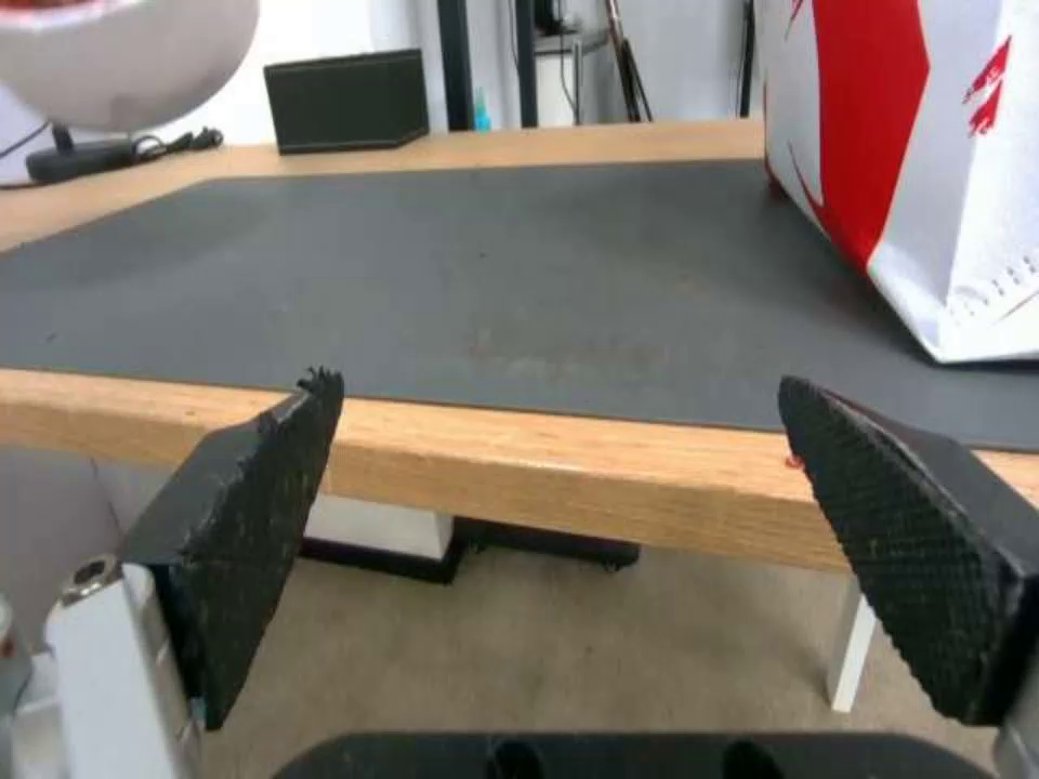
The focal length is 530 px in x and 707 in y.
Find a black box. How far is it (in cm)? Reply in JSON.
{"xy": [341, 104], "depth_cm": 74.7}
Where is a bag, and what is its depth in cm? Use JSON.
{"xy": [904, 101], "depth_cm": 21.3}
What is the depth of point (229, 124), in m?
0.943
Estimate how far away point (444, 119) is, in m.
1.059
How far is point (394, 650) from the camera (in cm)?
114.4
